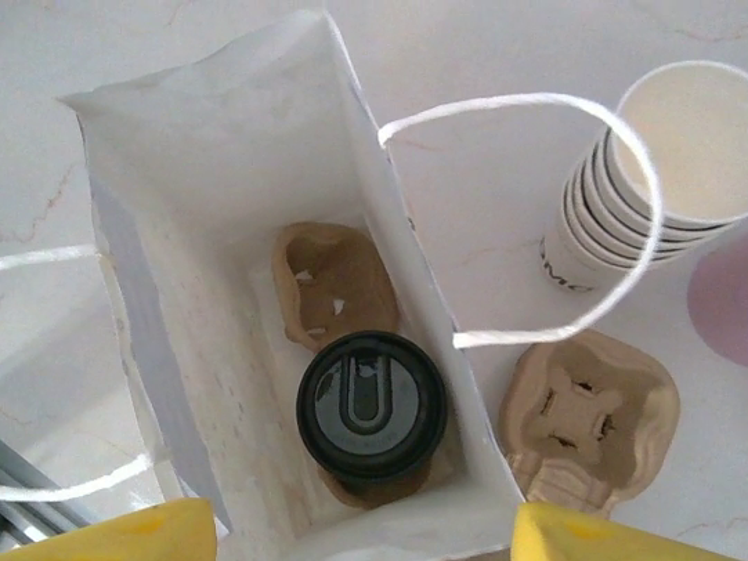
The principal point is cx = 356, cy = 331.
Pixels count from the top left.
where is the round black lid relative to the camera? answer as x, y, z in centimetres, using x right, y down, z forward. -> (0.9, 4.5, 30.1)
